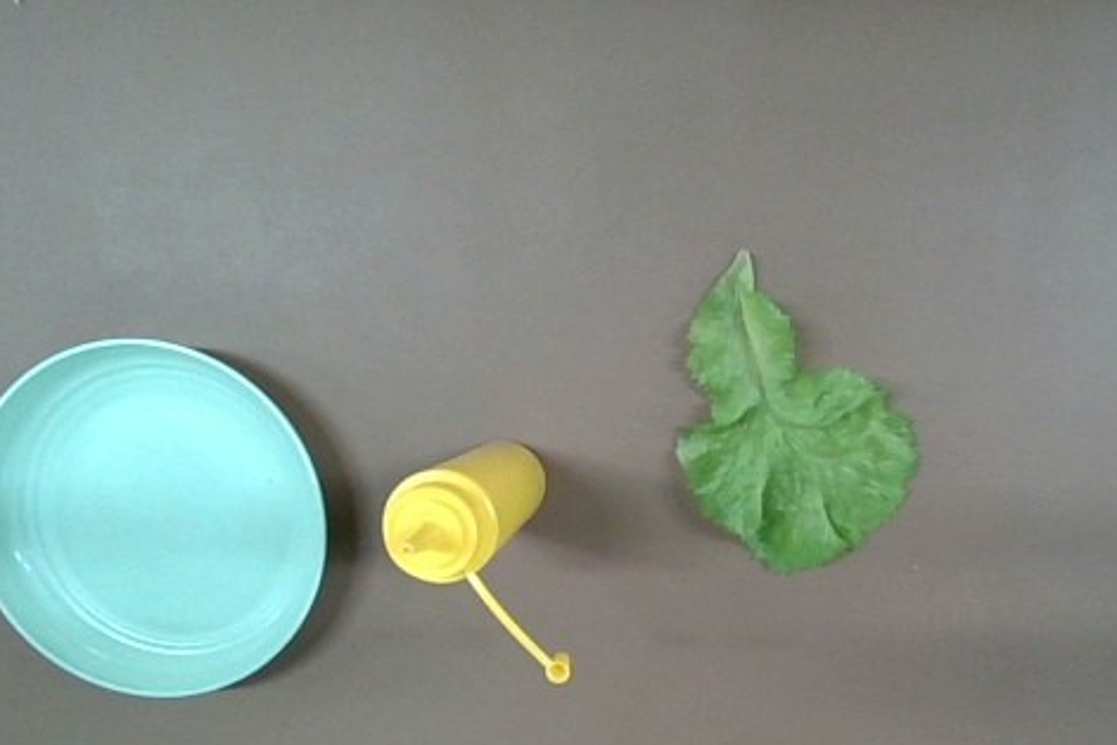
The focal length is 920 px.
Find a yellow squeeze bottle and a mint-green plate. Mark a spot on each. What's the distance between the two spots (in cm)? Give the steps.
Yellow squeeze bottle: pixel (449, 513), depth ≈ 36.4 cm
Mint-green plate: pixel (145, 494), depth ≈ 51.2 cm
Difference across the image ≈ 21.1 cm
Depth difference = 51.2 - 36.4 = 14.8 cm
Total distance = √(difference across the image² + depth difference²) = √(21.1² + 14.8²) = 25.8 cm
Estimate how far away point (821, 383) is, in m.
0.486
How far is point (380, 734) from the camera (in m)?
0.538
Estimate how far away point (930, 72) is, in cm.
47.5
